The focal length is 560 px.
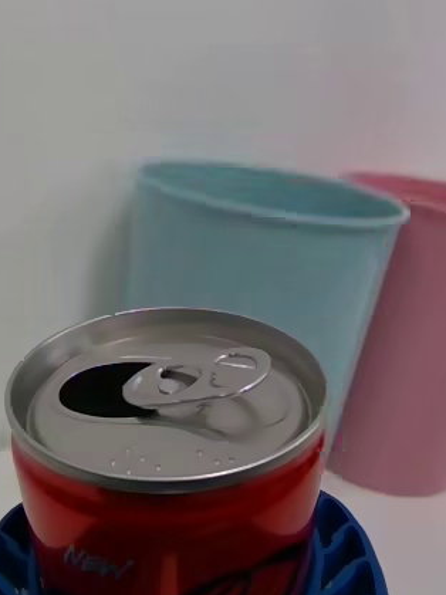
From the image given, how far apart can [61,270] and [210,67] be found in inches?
6.87

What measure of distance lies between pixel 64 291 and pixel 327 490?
0.824 feet

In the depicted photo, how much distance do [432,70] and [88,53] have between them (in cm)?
29.5

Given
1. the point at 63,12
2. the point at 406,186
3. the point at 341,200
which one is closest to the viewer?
the point at 63,12

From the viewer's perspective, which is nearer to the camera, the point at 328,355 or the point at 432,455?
the point at 328,355

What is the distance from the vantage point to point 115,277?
1.346 ft

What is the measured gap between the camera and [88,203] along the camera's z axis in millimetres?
381

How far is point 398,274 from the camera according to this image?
0.38m

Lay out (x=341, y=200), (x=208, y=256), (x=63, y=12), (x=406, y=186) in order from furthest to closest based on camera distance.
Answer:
1. (x=406, y=186)
2. (x=341, y=200)
3. (x=63, y=12)
4. (x=208, y=256)

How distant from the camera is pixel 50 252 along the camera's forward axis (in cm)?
37.9

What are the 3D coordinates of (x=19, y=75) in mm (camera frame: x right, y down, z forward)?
(-123, -134, 332)

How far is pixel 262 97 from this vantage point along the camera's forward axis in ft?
1.37

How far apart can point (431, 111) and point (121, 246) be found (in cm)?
29.8

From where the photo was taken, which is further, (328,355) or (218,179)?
(218,179)

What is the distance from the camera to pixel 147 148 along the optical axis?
1.270 feet

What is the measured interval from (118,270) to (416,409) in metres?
0.24

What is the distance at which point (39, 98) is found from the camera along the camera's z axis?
1.122 feet

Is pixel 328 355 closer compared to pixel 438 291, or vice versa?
pixel 328 355

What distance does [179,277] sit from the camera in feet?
0.96

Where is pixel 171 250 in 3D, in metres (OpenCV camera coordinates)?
(-0.027, -0.024, 0.291)

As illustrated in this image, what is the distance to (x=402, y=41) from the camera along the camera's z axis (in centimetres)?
45.9

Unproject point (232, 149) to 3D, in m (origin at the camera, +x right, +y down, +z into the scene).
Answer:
(0.006, -0.109, 0.419)

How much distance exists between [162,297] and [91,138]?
134mm
